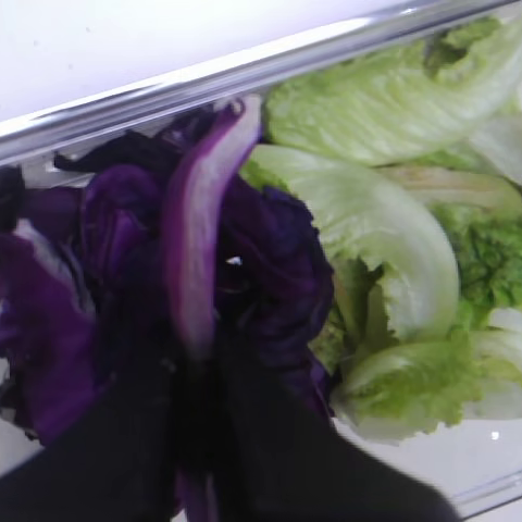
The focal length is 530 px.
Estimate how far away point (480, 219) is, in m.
0.15
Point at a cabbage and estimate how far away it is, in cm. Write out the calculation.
Position in the image: (397, 103)
Edges: (393, 47), (426, 153)
Size in the image = √((426 − 393)² + (153 − 47)²) = 111 px
True size ≈ 3.0 cm
Depth = focal length × true size / size in the image = 530 × 3.0 / 111 = 14.3 cm
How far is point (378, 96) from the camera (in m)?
0.15
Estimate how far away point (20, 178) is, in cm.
12.7
